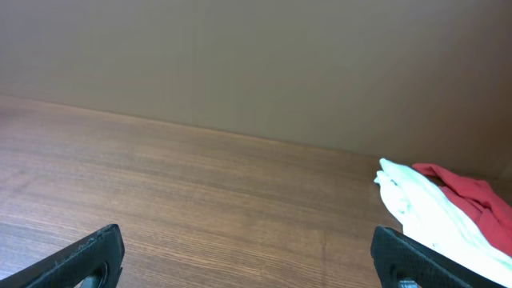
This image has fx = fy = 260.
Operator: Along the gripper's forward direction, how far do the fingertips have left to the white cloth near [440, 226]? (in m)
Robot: 0.212 meters
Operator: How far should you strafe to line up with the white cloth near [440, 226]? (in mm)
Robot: right 263 millimeters
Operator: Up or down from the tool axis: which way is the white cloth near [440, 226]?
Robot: down
